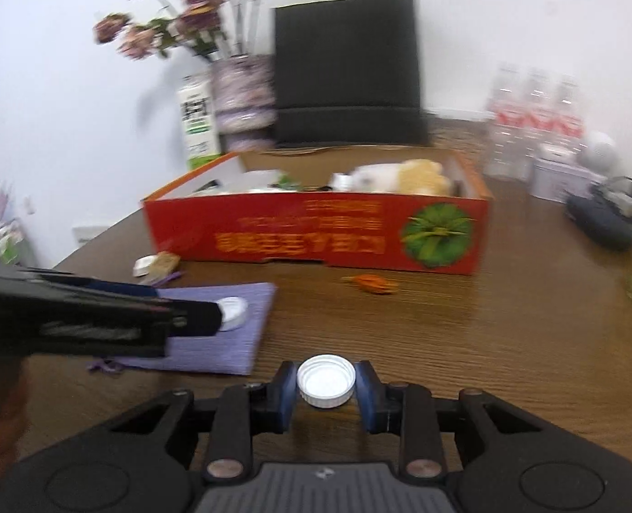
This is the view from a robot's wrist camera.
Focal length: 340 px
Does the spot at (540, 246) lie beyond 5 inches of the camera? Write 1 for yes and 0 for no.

1

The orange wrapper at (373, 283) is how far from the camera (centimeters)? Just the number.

25.6

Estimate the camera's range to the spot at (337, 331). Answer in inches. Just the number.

8.8

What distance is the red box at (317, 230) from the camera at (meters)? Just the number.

0.282

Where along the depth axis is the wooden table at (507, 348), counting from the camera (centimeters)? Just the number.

19.0

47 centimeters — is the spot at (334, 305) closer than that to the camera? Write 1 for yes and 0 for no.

1

